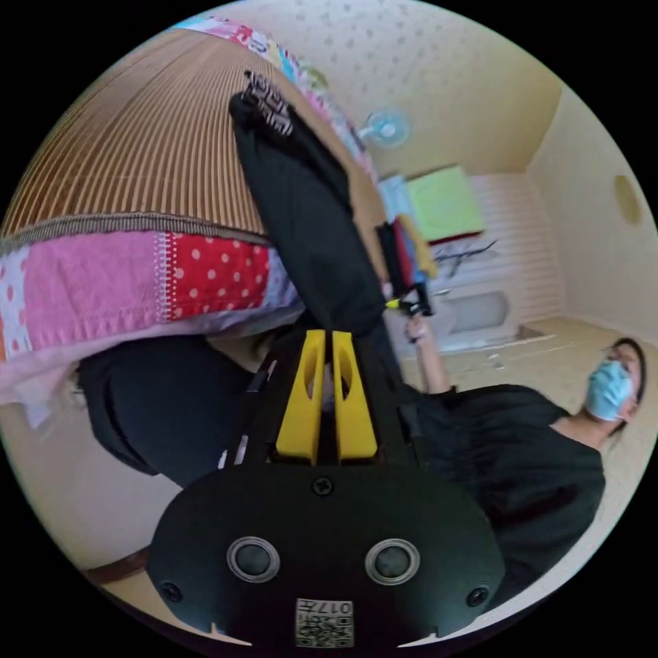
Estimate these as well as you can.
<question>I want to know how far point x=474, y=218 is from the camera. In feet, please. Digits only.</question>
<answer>5.7</answer>
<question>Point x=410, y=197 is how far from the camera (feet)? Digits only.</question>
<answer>6.4</answer>
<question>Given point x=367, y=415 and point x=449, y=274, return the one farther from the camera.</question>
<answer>point x=449, y=274</answer>
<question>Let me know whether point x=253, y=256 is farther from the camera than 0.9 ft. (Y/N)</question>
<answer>N.</answer>
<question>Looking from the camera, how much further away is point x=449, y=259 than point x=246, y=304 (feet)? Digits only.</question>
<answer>6.5</answer>
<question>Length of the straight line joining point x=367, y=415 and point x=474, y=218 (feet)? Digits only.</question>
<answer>9.3</answer>
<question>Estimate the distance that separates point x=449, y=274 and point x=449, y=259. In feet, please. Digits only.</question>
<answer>0.7</answer>
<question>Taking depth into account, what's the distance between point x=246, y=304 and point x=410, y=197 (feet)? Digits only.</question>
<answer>8.7</answer>
